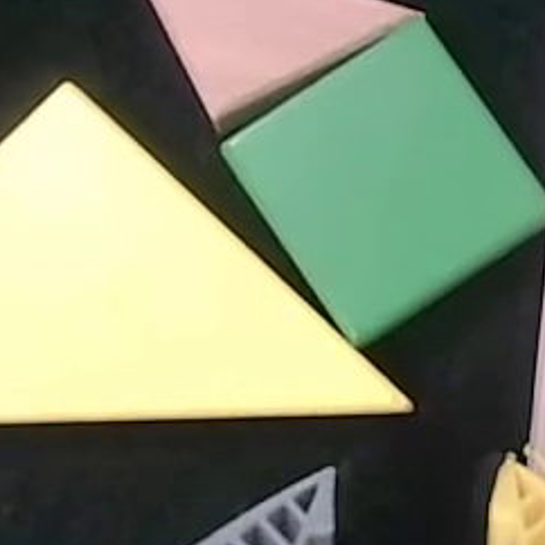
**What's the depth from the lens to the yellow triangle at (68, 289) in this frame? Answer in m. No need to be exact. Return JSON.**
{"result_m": 0.16}

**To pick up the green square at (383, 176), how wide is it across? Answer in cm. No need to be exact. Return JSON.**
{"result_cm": 4}

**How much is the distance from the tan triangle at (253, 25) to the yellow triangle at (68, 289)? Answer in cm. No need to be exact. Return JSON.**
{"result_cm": 5}

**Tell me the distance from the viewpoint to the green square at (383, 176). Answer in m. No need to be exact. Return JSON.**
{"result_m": 0.15}

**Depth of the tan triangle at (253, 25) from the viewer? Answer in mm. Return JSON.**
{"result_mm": 163}

